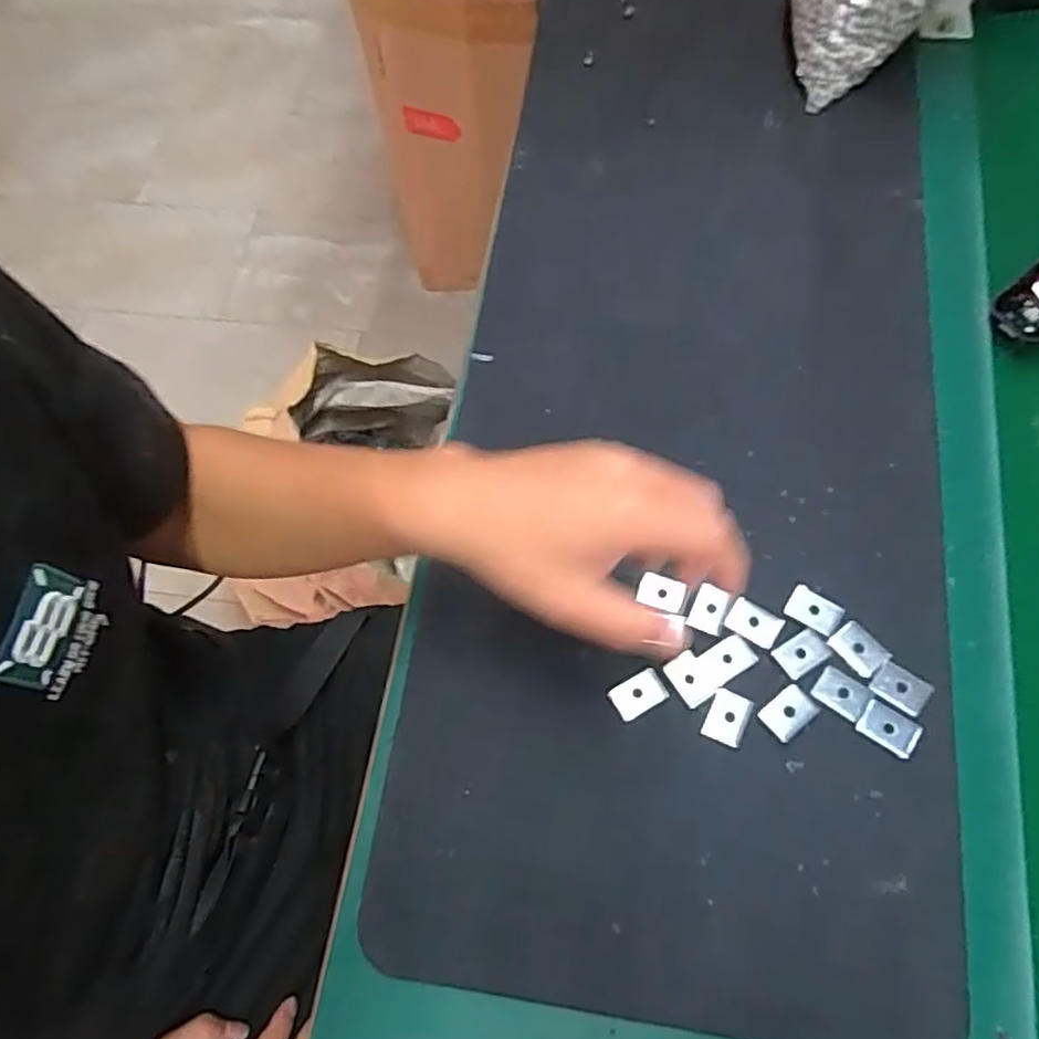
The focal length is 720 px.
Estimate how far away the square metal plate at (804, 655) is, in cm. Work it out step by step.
Opposite edges: (781, 669), (823, 639)
Physical span ≈ 2.9 cm
Span in the image = √((823 - 781)² + (669 - 639)²) = 52 px
Depth = focal length · physical span / span in the image = 720 · 2.9 / 52 = 40.2 cm
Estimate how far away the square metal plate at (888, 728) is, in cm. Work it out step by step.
Opposite edges: (862, 713), (917, 745)
Physical span ≈ 3.4 cm
Span in the image = √((917 - 862)² + (745 - 713)²) = 64 px
Depth = focal length · physical span / span in the image = 720 · 3.4 / 64 = 38.2 cm
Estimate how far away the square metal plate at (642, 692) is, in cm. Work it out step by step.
Opposite edges: (615, 709), (661, 681)
Physical span ≈ 3.0 cm
Span in the image = √((661 - 615)² + (709 - 681)²) = 54 px
Depth = focal length · physical span / span in the image = 720 · 3.0 / 54 = 40.0 cm
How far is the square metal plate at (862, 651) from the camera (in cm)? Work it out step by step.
Opposite edges: (838, 629), (879, 670)
Physical span ≈ 3.2 cm
Span in the image = √((879 - 838)² + (670 - 629)²) = 58 px
Depth = focal length · physical span / span in the image = 720 · 3.2 / 58 = 39.7 cm
